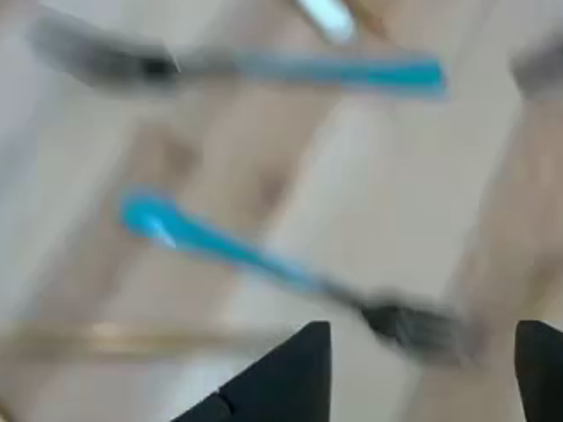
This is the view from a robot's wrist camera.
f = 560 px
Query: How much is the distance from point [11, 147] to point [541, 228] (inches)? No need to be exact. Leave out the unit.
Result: 10
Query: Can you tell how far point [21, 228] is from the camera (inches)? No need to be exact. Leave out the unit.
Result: 11
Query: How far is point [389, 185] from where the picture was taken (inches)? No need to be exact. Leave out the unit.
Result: 11
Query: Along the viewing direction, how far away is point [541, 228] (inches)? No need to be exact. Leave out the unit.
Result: 10
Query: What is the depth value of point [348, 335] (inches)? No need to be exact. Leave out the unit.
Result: 9
